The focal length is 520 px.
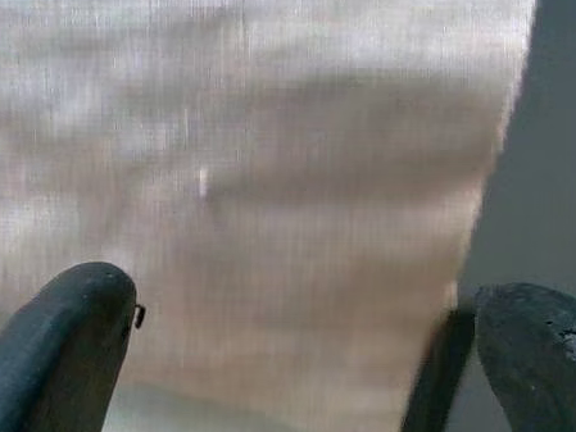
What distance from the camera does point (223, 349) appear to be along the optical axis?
0.604 feet

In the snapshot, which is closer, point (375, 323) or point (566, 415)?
point (566, 415)

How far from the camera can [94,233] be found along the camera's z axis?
0.156 metres

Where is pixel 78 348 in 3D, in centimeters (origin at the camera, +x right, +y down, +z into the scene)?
(-2.9, 1.8, 7.0)

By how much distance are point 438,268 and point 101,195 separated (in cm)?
10.6

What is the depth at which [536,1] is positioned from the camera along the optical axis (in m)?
0.137

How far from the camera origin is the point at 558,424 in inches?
2.97

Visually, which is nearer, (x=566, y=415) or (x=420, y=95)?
(x=566, y=415)

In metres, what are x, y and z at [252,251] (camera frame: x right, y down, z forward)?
(-0.011, 0.011, 0.160)

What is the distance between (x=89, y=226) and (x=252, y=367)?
0.079m

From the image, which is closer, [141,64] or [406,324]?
[141,64]

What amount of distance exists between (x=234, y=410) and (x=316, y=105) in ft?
0.421

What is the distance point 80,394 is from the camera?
2.77 inches

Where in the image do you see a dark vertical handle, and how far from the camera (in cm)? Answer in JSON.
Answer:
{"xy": [425, 424], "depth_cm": 20.7}

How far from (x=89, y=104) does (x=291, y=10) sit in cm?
5.9

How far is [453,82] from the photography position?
141 mm

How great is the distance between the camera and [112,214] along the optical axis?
0.153 metres

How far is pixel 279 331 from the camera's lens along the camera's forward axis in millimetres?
179
